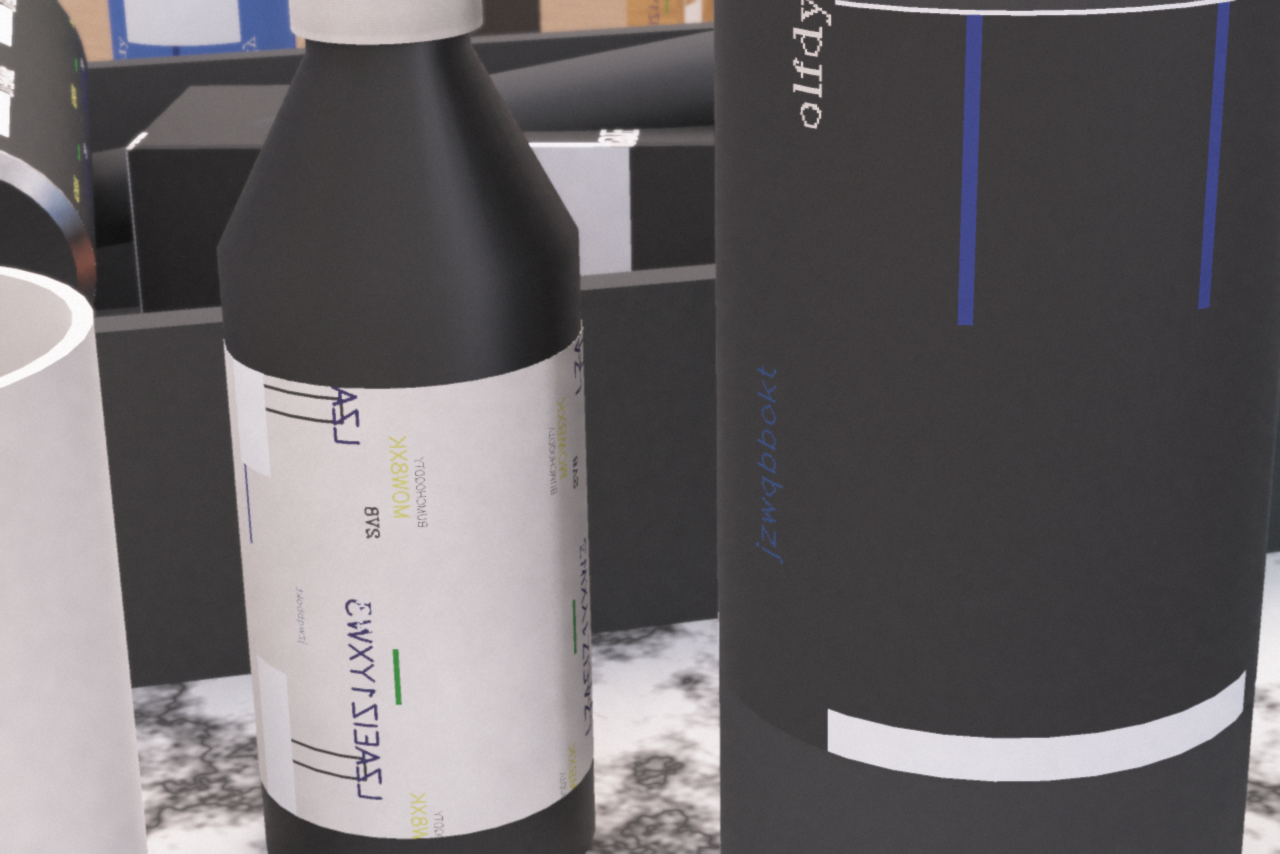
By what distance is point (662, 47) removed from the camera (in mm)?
608

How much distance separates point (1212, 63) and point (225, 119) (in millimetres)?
357

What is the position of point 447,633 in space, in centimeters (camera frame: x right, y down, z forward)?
(-3.1, 3.3, 38.1)

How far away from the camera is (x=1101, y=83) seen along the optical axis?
32.0cm

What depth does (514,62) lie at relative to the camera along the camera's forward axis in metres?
0.712

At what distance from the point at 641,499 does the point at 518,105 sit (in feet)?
0.503

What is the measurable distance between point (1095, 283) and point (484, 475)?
102 millimetres

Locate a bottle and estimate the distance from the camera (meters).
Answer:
(410, 452), 0.370 meters

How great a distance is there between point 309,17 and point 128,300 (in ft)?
1.178

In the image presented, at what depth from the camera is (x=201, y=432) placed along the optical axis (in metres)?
0.466

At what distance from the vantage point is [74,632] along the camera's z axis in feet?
1.176

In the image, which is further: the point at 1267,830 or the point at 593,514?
the point at 593,514

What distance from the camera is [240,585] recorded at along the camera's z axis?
47.8 cm

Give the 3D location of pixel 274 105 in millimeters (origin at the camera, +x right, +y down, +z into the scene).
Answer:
(-98, -86, 642)

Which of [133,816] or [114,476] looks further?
[114,476]

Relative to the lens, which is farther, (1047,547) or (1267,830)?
(1267,830)

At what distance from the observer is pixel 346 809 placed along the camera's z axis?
394mm

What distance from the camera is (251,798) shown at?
437mm
